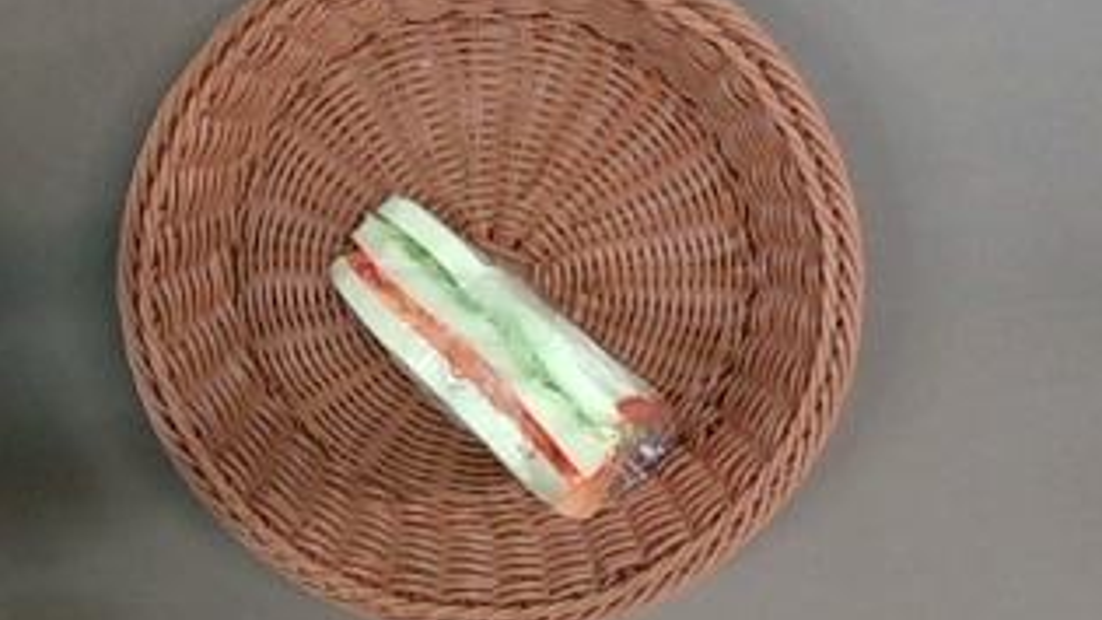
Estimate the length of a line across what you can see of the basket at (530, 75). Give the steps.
Real span: about 29.0 cm
Edges: (120, 278), (862, 278)
Span in the image = 862 - 120 = 742 px
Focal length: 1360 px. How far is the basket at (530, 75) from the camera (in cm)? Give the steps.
Distance from the camera = focal length * real span / span in the image = 1360 * 29.0 / 742 = 53.2 cm
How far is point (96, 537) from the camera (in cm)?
62.7
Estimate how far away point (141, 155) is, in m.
0.52
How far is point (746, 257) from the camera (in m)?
0.57
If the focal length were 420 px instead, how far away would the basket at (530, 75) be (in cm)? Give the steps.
Distance from the camera = focal length * real span / span in the image = 420 * 29.0 / 742 = 16.4 cm
